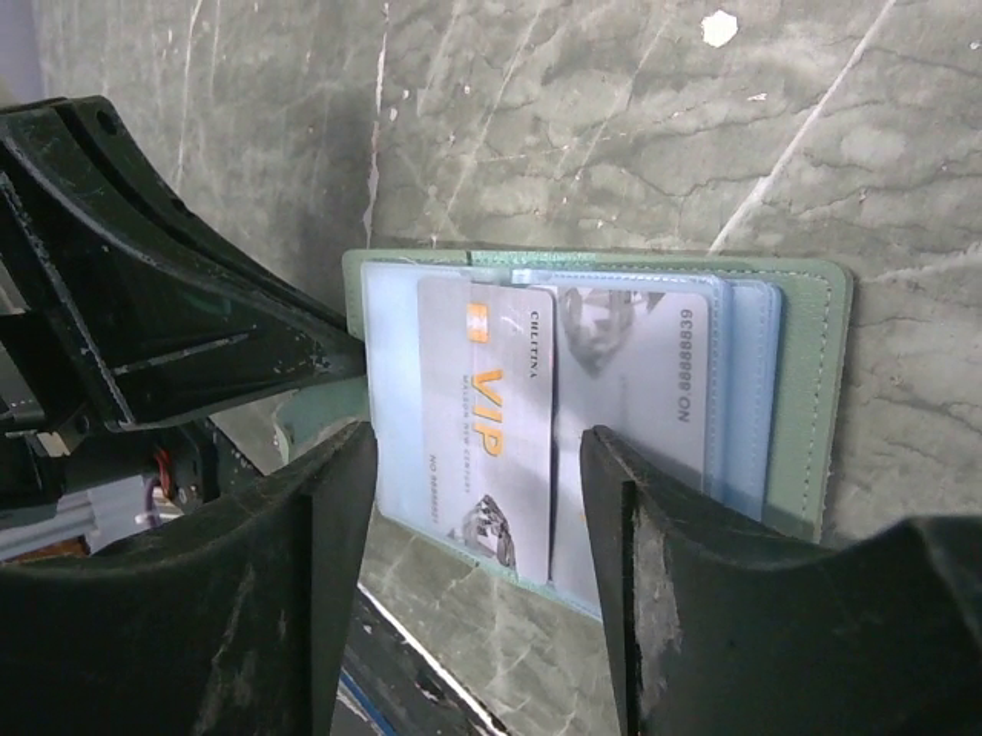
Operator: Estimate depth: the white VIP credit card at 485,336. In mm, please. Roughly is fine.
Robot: 173 millimetres.
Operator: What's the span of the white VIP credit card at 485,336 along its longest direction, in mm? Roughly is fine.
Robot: 85 millimetres.
